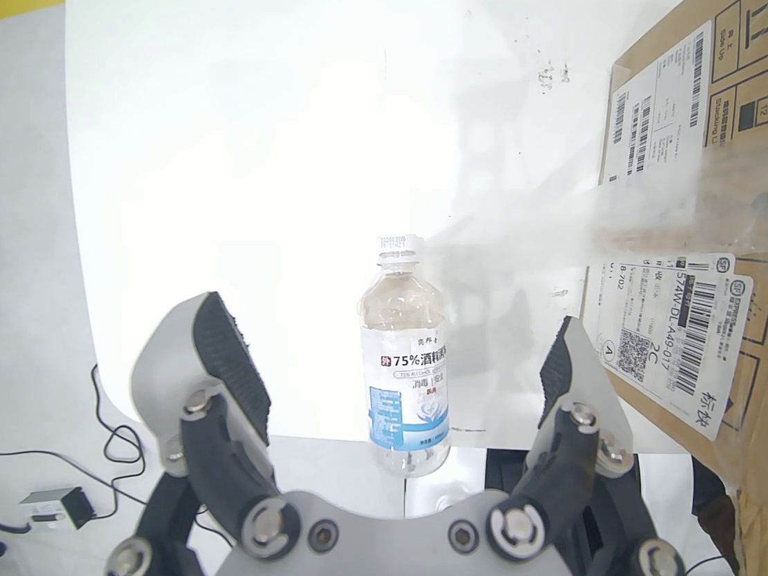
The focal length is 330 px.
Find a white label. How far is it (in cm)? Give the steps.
Position in the image: (404, 365)
Endpoints: (403, 330), (407, 450)
Size in the image = √((407 - 403)² + (450 - 330)²) = 120 px
Physical size ≈ 8.4 cm
Depth = focal length · physical size / size in the image = 330 · 8.4 / 120 = 23.1 cm
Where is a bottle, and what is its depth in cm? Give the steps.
Position in the image: (401, 311)
Endpoints: (398, 235), (410, 476)
Size in the image = √((410 - 398)² + (476 - 235)²) = 241 px
Physical size ≈ 17.1 cm
Depth = focal length · physical size / size in the image = 330 · 17.1 / 241 = 23.4 cm
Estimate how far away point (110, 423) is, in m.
1.005
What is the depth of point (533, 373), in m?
0.291
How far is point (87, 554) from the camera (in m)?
1.121
